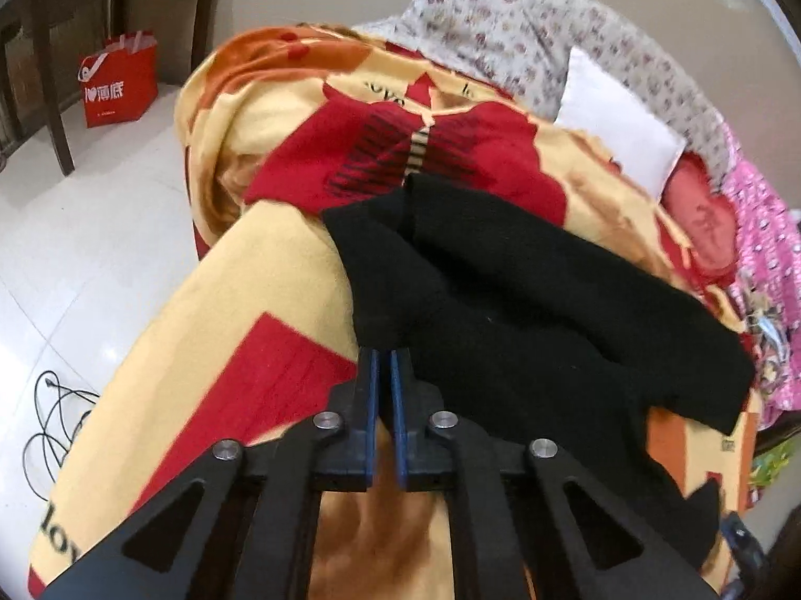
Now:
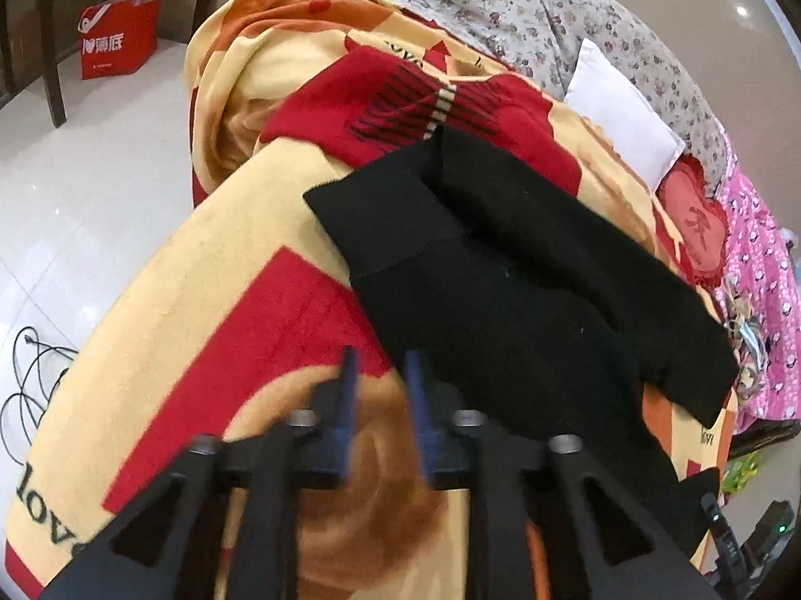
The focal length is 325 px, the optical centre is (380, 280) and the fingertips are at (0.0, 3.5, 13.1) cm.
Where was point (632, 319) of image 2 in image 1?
[630, 345]
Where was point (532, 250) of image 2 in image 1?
[515, 292]
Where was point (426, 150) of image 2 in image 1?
[401, 201]
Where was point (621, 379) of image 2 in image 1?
[621, 411]
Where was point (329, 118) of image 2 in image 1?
[307, 176]
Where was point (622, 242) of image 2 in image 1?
[616, 267]
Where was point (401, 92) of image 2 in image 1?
[375, 140]
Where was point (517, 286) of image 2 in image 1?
[504, 331]
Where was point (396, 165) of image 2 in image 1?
[372, 220]
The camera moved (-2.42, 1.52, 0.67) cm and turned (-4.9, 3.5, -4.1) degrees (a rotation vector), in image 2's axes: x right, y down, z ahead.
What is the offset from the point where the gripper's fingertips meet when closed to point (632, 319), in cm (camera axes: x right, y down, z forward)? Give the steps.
Same point in image 1: (630, 345)
Lens distortion: too large to triangulate
Depth ≈ 17.8 cm
Right of the camera ≈ 17.8 cm
Down from the camera ≈ 2.7 cm
Offset = (right, down, depth) − fingertips = (17.8, 2.7, 17.8) − (0.0, 3.5, 13.1) = (17.8, -0.8, 4.7) cm
Would the fingertips close on that exact spot? no
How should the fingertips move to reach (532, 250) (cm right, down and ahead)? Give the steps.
Same point in image 1: (515, 292)
Lens distortion: too large to triangulate
Depth ≈ 18.5 cm
Right of the camera ≈ 9.4 cm
Down from the camera ≈ -1.9 cm
Offset = (right, down, depth) − fingertips = (9.4, -1.9, 18.5) − (0.0, 3.5, 13.1) = (9.4, -5.4, 5.4) cm
Would the fingertips close on that exact spot? no
